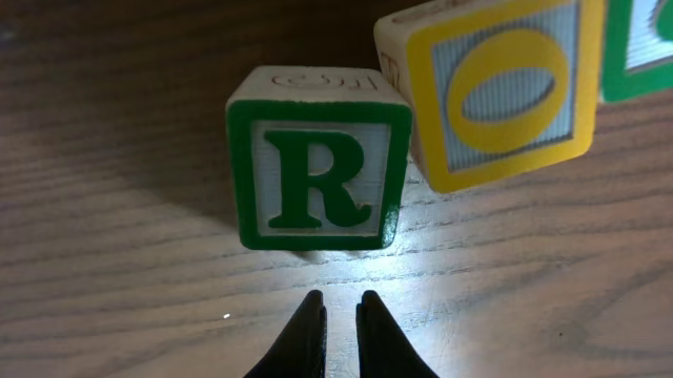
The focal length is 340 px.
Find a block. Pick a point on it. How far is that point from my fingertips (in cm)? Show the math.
Where the fingertips would meet: at (335, 310), depth ≈ 9.5 cm
Block: at (319, 120), depth ≈ 5.3 cm
Ahead = object depth - fingertip depth = 5.3 - 9.5 = -4.2 cm
Right of the fingertips ≈ -0.2 cm
Down from the fingertips ≈ -4.4 cm
Distance = √(ahead² + right² + down²) = √((-4.2)² + (-0.2)² + (-4.4)²) = 6.1 cm
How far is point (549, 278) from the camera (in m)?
0.118
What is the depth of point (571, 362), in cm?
14.3
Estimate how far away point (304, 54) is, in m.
0.077
